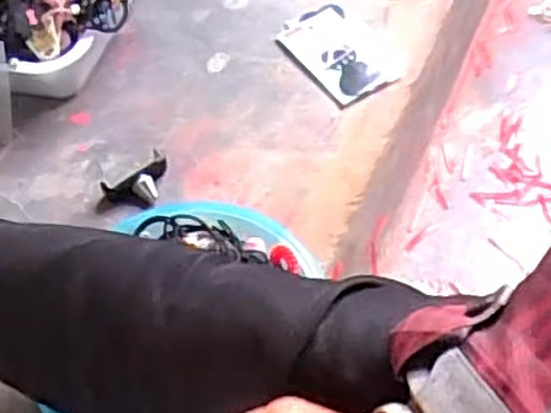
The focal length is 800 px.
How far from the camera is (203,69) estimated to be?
90.6cm

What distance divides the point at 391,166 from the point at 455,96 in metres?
0.27

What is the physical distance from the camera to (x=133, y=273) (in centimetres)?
51.6

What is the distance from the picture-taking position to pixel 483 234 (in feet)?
3.09

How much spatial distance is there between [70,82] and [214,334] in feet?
1.57

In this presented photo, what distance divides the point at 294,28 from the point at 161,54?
0.517 feet

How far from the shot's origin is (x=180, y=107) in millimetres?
859

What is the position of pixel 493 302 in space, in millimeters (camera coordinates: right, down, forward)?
(103, 45, 383)

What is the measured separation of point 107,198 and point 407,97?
0.32 m

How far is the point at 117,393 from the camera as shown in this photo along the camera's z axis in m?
0.53

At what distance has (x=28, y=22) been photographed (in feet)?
2.65

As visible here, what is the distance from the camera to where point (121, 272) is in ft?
1.71

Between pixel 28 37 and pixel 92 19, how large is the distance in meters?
0.07

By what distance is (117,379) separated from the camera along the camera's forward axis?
522 millimetres

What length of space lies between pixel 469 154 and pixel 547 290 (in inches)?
26.43

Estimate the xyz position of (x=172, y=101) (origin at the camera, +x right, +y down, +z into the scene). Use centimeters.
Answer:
(-11.3, -11.6, 86.4)

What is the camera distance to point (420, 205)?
0.97m

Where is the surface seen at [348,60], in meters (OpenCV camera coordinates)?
(0.079, -0.159, 0.859)
